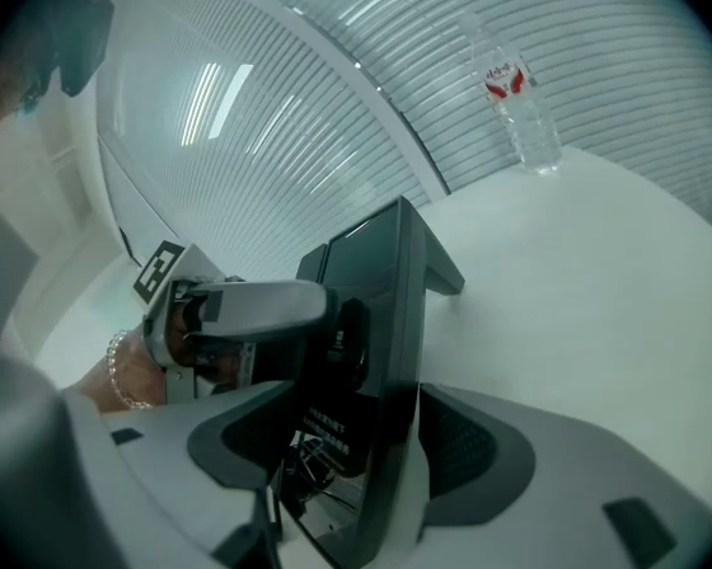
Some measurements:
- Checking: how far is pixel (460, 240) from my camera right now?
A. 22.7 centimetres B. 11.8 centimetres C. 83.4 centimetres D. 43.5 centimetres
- A
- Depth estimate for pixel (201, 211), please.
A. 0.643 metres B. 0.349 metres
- A
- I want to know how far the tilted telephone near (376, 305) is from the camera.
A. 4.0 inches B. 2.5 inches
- A
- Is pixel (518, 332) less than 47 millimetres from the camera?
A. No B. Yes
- A
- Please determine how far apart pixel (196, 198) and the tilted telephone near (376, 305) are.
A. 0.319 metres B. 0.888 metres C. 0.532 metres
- B
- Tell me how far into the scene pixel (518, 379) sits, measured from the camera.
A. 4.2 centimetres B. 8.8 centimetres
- B
